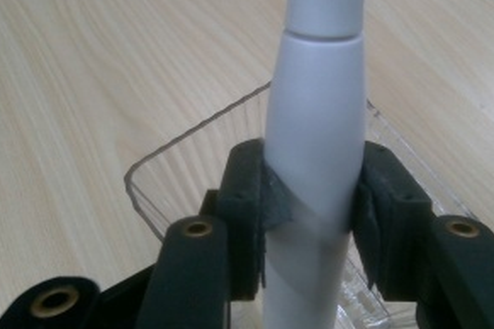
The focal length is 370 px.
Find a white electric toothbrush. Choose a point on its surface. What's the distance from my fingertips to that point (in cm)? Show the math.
Where the fingertips would meet: at (301, 165), depth ≈ 11.2 cm
White electric toothbrush: at (316, 102), depth ≈ 7.9 cm
Forward = object depth − fingertip depth = 7.9 − 11.2 = -3.3 cm
Right of the fingertips ≈ 0.1 cm
Down from the fingertips ≈ -1.5 cm
Distance = √(forward² + right² + down²) = √((-3.3)² + 0.1² + (-1.5)²) = 3.6 cm
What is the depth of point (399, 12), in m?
0.333
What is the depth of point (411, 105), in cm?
28.3
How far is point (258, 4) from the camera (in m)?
0.337
